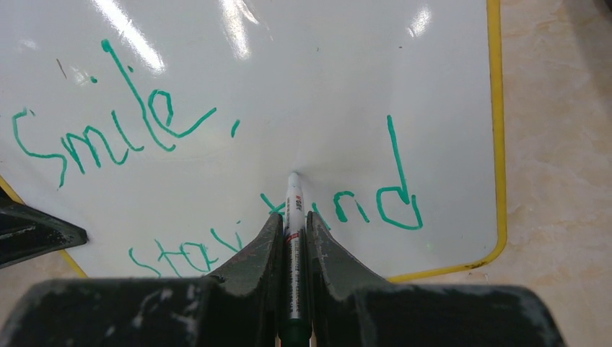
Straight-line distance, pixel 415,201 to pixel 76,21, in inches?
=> 9.2 in
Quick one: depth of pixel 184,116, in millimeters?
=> 197 mm
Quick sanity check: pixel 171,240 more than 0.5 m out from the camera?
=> no
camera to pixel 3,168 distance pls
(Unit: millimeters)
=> 228 mm
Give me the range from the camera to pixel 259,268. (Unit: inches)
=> 3.3 in
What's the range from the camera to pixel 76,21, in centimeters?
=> 17.4 cm
